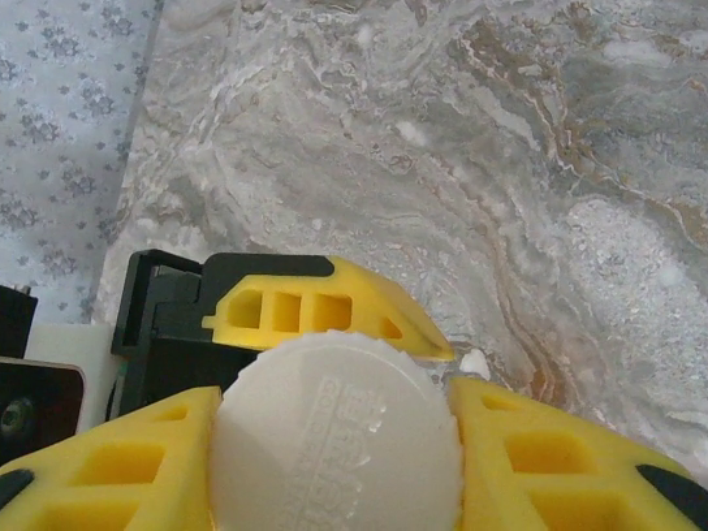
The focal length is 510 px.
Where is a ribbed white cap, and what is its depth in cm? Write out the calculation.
Position in the image: (337, 434)
Opposite edges: (215, 430), (456, 430)
Size in the image = 456 − 215 = 241 px
Physical size ≈ 3.6 cm
Depth = focal length × physical size / size in the image = 510 × 3.6 / 241 = 7.6 cm
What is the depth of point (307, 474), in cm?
7.5
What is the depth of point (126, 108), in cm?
74.1
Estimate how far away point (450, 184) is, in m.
0.374
